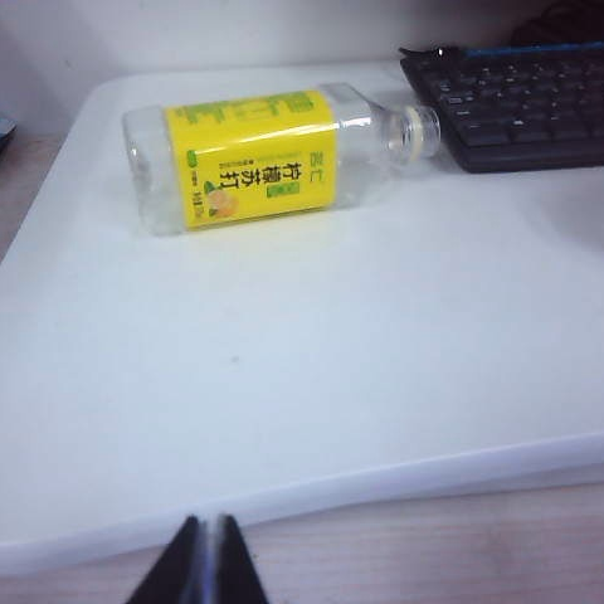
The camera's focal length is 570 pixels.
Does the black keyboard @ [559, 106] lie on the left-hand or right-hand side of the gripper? right
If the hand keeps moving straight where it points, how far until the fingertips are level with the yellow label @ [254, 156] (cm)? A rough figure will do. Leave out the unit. 23
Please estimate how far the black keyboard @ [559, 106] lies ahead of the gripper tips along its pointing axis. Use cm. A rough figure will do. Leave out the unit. 32
